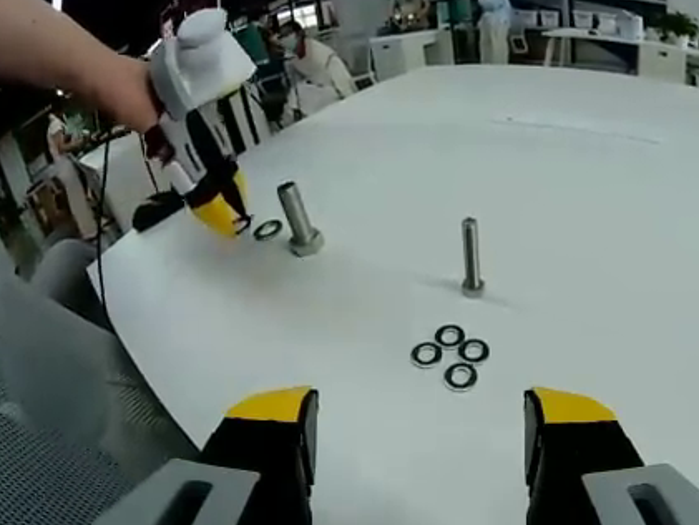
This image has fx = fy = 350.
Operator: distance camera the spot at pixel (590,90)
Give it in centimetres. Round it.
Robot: Maybe 57cm.
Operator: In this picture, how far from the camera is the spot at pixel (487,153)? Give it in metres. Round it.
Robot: Somewhere near 0.42m.
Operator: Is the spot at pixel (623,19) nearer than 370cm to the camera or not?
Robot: yep
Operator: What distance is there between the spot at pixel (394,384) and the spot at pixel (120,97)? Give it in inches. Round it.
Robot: Straight line: 12in.
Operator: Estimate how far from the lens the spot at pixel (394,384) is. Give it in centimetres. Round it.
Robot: Roughly 20cm from the viewpoint.
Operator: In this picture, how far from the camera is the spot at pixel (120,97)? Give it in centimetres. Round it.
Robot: Looks like 23cm.
